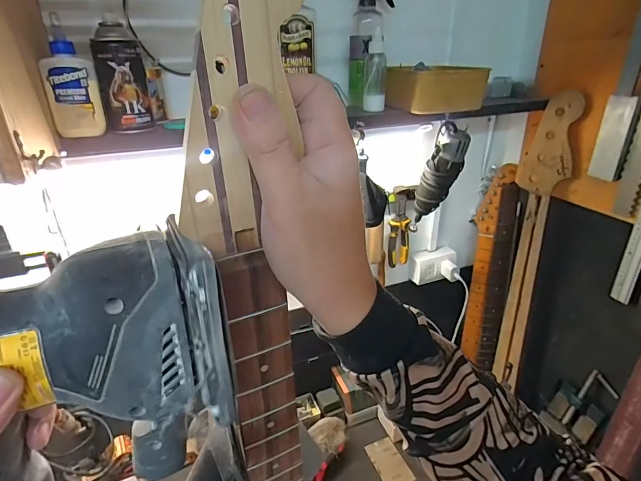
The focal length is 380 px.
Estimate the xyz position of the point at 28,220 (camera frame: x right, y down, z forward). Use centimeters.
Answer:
(-31.9, -2.2, 41.6)

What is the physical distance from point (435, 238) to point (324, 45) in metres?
0.550

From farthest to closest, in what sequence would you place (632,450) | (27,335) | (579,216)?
(579,216)
(632,450)
(27,335)

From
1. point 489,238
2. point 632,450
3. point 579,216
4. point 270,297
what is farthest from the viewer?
point 489,238

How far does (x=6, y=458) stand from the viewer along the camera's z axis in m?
0.209

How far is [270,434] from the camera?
1.007 ft

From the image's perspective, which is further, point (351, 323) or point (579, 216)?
point (579, 216)

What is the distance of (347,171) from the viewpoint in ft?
0.734

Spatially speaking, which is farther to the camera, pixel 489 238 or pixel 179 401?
pixel 489 238

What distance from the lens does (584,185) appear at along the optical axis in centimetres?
78.2

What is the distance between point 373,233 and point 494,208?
1.140 ft

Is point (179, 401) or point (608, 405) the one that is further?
point (608, 405)

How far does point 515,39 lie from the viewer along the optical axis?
905mm

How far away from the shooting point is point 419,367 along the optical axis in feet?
0.867

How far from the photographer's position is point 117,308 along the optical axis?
0.646ft

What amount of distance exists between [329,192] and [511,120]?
0.927 meters

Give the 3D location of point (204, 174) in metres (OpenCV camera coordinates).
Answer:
(-0.065, -0.037, 0.213)

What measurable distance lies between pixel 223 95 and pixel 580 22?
0.856m

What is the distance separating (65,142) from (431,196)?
2.065 feet

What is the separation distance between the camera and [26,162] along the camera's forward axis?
1.291ft

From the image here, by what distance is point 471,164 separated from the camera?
1.023 m

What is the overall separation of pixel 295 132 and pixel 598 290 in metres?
0.849

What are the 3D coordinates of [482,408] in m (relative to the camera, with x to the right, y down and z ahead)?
(0.121, 0.125, 0.287)
